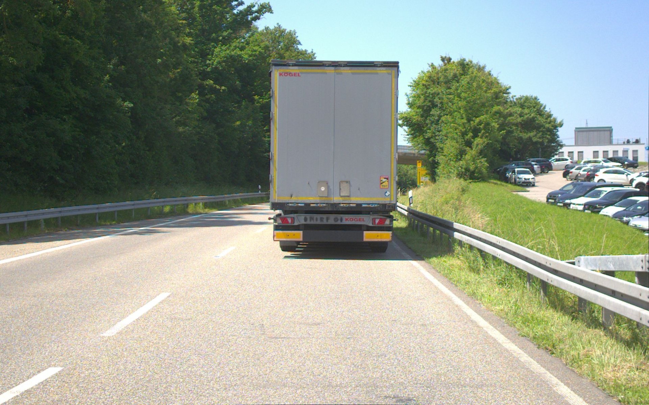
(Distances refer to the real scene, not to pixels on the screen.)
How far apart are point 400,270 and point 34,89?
1194 inches

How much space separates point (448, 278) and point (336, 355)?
881 centimetres

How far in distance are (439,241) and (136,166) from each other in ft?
115

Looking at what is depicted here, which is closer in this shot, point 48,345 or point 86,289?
point 48,345

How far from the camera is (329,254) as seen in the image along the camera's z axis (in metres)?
24.8

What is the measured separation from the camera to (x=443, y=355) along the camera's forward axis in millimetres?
10470

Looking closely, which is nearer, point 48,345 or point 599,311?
point 48,345

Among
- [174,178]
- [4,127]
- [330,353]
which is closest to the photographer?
[330,353]

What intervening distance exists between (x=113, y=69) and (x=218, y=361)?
4637 cm

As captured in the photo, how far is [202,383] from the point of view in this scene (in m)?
8.91

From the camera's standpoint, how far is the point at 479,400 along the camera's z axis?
829 cm

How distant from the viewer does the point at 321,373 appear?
370 inches

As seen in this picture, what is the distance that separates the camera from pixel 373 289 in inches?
663

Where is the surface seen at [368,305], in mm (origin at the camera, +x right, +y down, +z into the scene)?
(583, 1355, 14708)

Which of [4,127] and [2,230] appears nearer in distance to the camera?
[2,230]

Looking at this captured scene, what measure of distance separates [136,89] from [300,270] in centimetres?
4310

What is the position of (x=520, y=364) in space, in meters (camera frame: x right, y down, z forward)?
(1.71, 1.43, 10.01)

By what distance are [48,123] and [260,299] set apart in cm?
3406

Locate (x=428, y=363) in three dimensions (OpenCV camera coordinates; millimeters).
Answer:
(914, 1417, 9977)

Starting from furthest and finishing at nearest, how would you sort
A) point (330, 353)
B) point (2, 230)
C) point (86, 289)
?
point (2, 230) → point (86, 289) → point (330, 353)

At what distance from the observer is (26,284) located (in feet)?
57.0

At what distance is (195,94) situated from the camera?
77.5 metres

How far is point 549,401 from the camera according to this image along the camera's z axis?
8.31m
